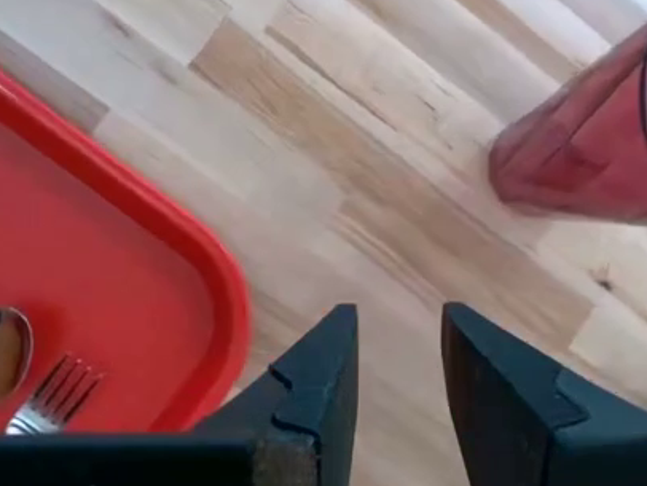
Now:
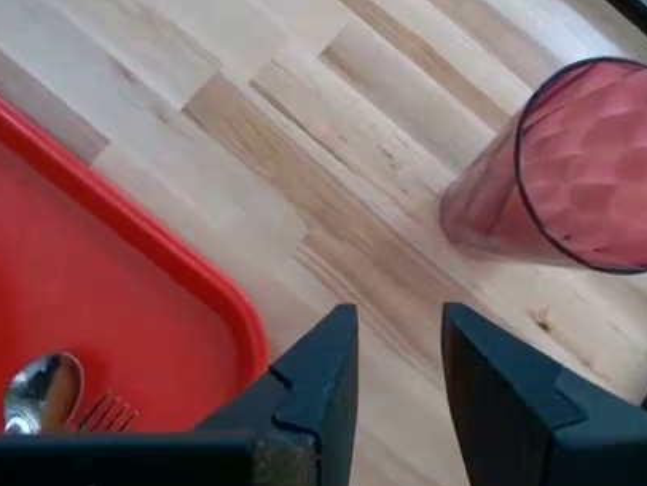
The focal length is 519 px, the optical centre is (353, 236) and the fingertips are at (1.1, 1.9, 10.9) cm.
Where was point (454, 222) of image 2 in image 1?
[509, 177]
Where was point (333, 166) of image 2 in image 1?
[369, 122]
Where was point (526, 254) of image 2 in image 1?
[607, 211]
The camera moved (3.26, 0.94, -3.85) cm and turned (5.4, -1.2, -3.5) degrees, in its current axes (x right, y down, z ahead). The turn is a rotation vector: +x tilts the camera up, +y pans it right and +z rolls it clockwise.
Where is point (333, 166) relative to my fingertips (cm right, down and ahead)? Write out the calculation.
Match in image 1: (369, 122)
Lens distortion: small
With the camera's turn undone = (369, 122) rotated by (-5.4, 1.2, 3.5) degrees = (385, 174)
Shift in x = 385 − 333 = 52 px
Pixels from centre = 385 − 353 = 32 px
Depth = (focal length × move right − pixels from centre × move ahead) ÷ shift = (519 × 3.26 − 32 × (-3.85)) ÷ 52 = (1691.94 − (-123.2)) ÷ 52 = 1815.14 ÷ 52 = 34.9 cm
Right of the camera = (x − centre x) × depth ÷ focal length = (333 − 353) × 34.9 ÷ 519 = -1.3 cm
Down from the camera = (y − centre y) × depth ÷ focal length = (166 − 236) × 34.9 ÷ 519 = -4.7 cm
Offset = (right, down, depth) − fingertips = (-1.3, -4.7, 34.9) − (1.1, 1.9, 10.9) = (-2.4, -6.6, 24.0) cm
If I closed now, would that point be between the fingertips? no
